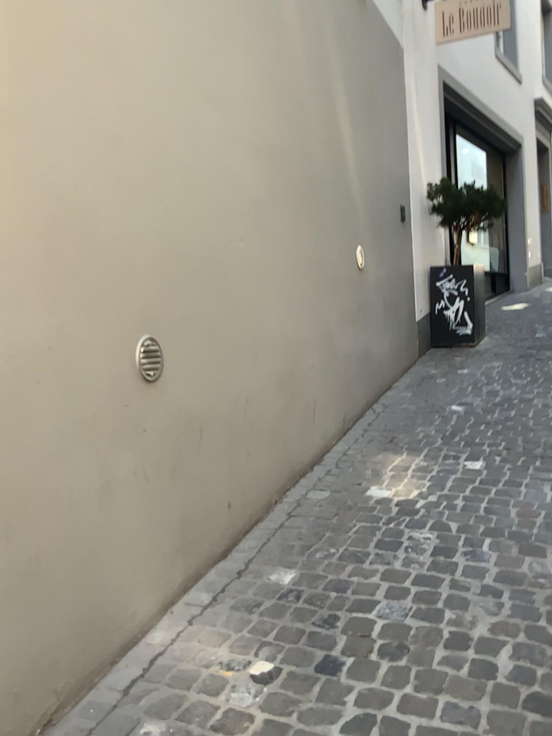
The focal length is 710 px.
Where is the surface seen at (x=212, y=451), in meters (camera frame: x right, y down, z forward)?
(-0.24, 0.32, 2.75)

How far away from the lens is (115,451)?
2.18 m

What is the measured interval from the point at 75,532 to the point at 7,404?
44 centimetres

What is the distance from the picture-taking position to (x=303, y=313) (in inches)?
146

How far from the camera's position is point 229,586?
8.31 feet

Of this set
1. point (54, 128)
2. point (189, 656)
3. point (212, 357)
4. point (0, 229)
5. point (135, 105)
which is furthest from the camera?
point (212, 357)

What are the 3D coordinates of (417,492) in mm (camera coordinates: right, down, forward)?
(637, 556, 3208)

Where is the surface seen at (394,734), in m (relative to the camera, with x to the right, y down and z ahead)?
(0.29, 0.89, 1.74)

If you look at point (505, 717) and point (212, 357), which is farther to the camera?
point (212, 357)

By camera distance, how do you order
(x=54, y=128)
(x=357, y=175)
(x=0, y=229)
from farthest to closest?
(x=357, y=175) → (x=54, y=128) → (x=0, y=229)

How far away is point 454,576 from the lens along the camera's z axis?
8.00ft

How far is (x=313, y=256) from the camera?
387 centimetres

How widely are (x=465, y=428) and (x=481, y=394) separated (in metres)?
0.74

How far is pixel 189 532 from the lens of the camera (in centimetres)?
257

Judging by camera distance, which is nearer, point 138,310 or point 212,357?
point 138,310

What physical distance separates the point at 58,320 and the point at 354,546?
1451 millimetres

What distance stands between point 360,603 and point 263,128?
2.10 m

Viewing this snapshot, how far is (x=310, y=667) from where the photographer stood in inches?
80.1

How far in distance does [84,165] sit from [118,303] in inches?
16.6

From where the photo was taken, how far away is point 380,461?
12.0 feet

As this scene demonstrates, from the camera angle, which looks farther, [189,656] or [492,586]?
[492,586]

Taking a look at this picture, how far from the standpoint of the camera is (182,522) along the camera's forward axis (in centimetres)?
253

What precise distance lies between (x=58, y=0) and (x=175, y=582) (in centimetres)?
184
